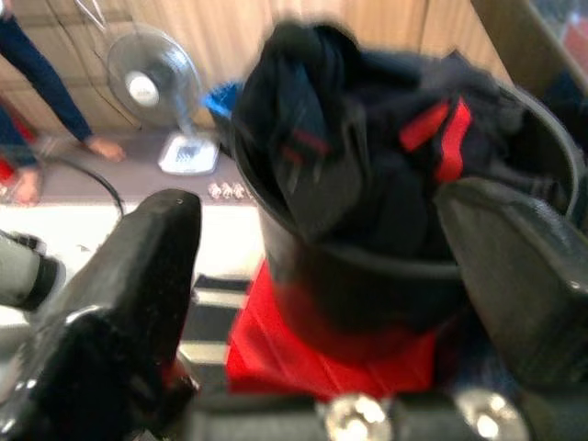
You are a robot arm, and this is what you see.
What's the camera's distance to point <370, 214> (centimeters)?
24.5 centimeters
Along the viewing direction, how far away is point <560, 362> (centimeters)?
6.4 centimeters
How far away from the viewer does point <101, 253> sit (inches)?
2.6 inches
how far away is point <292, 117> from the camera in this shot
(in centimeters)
25.5 centimeters
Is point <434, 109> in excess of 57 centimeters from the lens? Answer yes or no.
No
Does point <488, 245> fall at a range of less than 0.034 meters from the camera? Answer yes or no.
No
